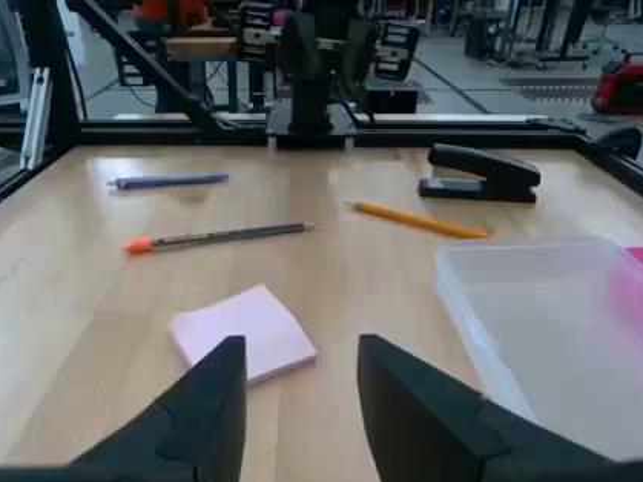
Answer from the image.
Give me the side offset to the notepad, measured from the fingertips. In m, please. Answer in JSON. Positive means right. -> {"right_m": -0.018}
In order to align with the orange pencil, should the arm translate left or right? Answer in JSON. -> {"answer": "right"}
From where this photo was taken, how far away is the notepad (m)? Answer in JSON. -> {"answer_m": 0.342}
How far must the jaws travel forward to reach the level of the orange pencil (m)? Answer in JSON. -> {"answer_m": 0.376}
